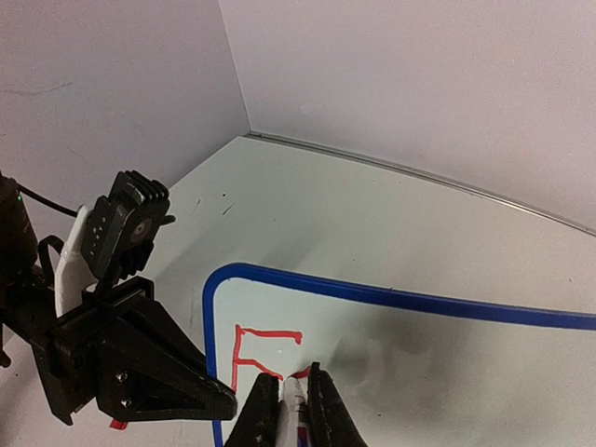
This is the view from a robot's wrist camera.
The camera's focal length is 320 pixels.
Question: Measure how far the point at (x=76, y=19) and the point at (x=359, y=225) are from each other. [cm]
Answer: ~51.0 centimeters

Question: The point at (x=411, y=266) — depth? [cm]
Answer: ~35.7 centimeters

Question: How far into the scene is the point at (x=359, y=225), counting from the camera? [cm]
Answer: ~42.0 centimeters

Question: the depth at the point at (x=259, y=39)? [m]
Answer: ~0.526 meters

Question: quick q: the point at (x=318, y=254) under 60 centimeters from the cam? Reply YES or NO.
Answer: YES

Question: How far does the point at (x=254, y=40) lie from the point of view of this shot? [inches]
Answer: ~21.0 inches

